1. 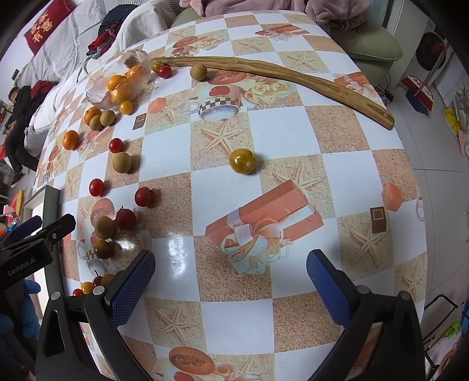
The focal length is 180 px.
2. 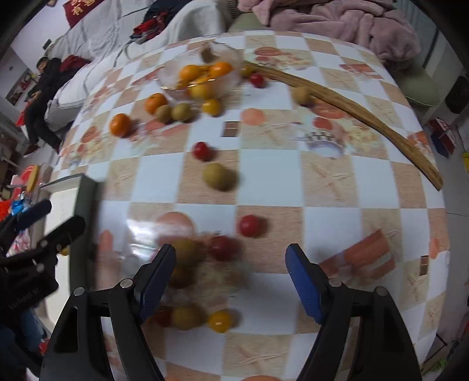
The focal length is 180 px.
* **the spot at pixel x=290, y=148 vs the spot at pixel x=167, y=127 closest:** the spot at pixel x=290, y=148
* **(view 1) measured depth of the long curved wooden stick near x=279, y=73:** 17.7 centimeters
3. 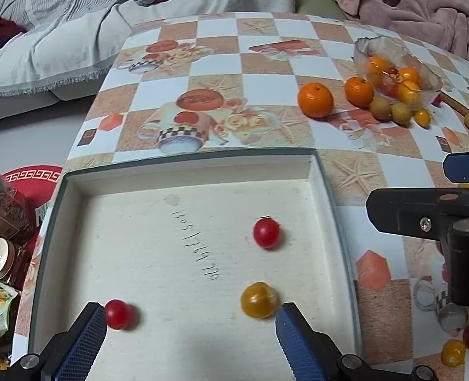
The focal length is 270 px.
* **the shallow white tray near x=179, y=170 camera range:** 21.5 centimeters
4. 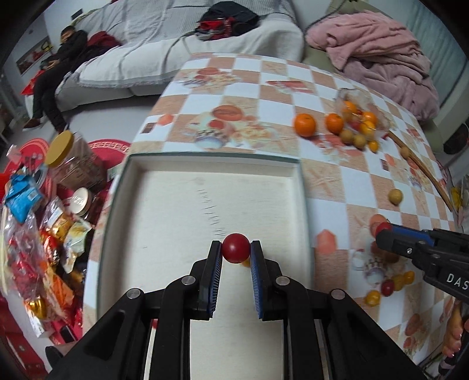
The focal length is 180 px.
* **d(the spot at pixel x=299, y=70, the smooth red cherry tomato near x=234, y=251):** 46.7 centimeters
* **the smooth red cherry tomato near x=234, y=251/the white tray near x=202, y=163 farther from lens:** the white tray
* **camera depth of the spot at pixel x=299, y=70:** 35.3 centimeters
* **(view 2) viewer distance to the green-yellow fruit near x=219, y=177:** 16.7 centimeters
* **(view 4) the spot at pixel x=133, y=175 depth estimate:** 20.6 centimeters
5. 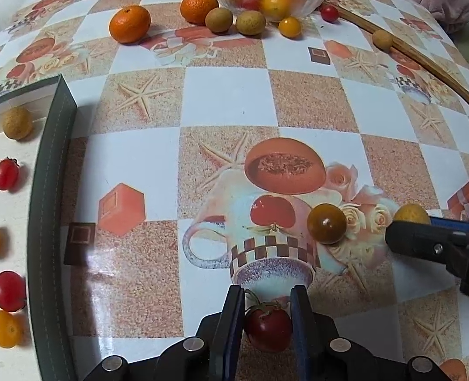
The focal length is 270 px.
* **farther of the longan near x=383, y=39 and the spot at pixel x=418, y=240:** the longan near x=383, y=39
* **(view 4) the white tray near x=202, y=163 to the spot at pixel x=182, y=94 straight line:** 19.2 centimeters
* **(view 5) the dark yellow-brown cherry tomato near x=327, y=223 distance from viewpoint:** 13.5 centimeters
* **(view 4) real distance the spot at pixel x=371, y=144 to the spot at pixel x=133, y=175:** 39.1 centimeters
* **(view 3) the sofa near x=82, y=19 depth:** 77.5 centimeters
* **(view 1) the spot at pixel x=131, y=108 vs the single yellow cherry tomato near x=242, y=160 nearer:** the single yellow cherry tomato near x=242, y=160
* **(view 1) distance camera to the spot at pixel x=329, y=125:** 16.2 centimeters
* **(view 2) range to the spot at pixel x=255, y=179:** 18.1 centimeters
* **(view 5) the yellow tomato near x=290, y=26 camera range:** 22.0 centimeters
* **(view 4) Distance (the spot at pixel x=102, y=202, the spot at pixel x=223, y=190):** 38.5 centimeters
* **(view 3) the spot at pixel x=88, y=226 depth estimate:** 20.7 centimeters
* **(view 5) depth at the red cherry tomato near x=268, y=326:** 10.2 centimeters
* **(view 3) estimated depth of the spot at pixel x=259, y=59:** 34.6 centimeters
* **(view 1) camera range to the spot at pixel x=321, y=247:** 14.0 centimeters
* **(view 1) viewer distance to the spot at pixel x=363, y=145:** 15.0 centimeters
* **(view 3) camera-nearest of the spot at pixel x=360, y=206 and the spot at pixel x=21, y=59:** the spot at pixel x=360, y=206
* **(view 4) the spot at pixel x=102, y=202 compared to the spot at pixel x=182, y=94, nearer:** the spot at pixel x=182, y=94
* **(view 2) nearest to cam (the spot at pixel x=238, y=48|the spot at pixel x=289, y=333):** the spot at pixel x=289, y=333
